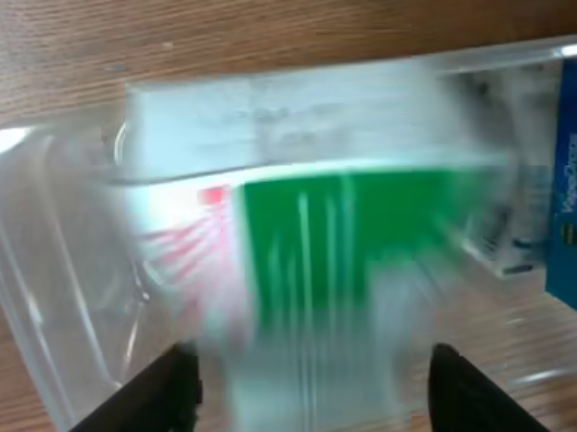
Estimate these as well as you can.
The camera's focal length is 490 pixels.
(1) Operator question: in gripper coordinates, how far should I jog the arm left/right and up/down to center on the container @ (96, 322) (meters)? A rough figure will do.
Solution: Shift 0.12 meters to the left and 0.10 meters down.
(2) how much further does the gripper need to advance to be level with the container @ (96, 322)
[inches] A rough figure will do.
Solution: That'd be 5 inches.
